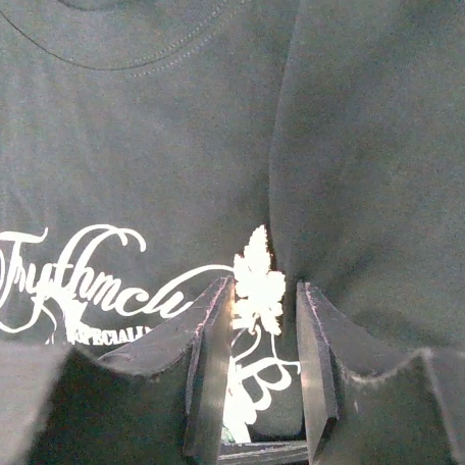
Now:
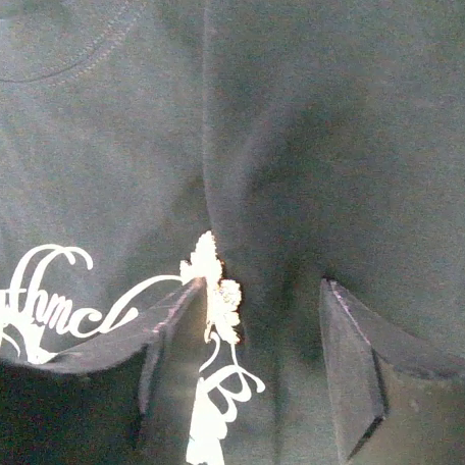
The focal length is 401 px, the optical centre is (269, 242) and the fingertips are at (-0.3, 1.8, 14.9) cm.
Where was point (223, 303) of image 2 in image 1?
[269, 294]
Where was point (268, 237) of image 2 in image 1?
[322, 235]
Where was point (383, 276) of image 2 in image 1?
[426, 281]
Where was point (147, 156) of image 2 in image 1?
[217, 150]
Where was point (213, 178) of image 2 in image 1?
[279, 177]
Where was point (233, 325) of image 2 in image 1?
[276, 316]
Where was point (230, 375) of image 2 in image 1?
[269, 366]
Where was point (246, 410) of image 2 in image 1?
[280, 398]
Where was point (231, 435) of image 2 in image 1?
[261, 422]
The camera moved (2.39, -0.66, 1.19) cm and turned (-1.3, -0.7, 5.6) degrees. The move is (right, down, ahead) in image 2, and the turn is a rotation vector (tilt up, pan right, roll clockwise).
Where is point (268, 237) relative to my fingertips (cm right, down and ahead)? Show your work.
Same point in image 1: (322, 235)
Lens distortion: small
Without the rotation = (322, 235) rotated by (1.3, 0.7, -5.6) degrees = (326, 220)
Disparity in x = 326 - 268 = 58 px
Pixels from centre = 326 - 269 = 57 px
Depth = (focal length * move right - pixels from centre * move ahead) / disparity = (401 * 2.39 - 57 * 1.19) / 58 = (958.39 - 67.83) / 58 = 890.56 / 58 = 15.4 cm
Right of the camera = (x - centre x) * depth / focal length = (268 - 269) * 15.4 / 401 = 0.0 cm
Down from the camera = (y - centre y) * depth / focal length = (237 - 242) * 15.4 / 401 = -0.2 cm
Offset = (right, down, depth) - fingertips = (0.0, -0.2, 15.4) - (-0.3, 1.8, 14.9) = (0.3, -2.0, 0.5) cm
Would closing now pinch that exact spot? no
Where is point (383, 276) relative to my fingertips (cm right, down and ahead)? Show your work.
Same point in image 1: (426, 281)
Lens distortion: small
Without the rotation = (426, 281) rotated by (1.3, 0.7, -5.6) degrees = (434, 256)
Disparity in x = 434 - 383 = 51 px
Pixels from centre = 434 - 269 = 165 px
Depth = (focal length * move right - pixels from centre * move ahead) / disparity = (401 * 2.39 - 165 * 1.19) / 51 = (958.39 - 196.35) / 51 = 762.04 / 51 = 14.9 cm
Right of the camera = (x - centre x) * depth / focal length = (383 - 269) * 14.9 / 401 = 4.2 cm
Down from the camera = (y - centre y) * depth / focal length = (276 - 242) * 14.9 / 401 = 1.3 cm
Offset = (right, down, depth) - fingertips = (4.2, 1.3, 14.9) - (-0.3, 1.8, 14.9) = (4.5, -0.5, 0.0) cm
Would closing now pinch that exact spot? maybe
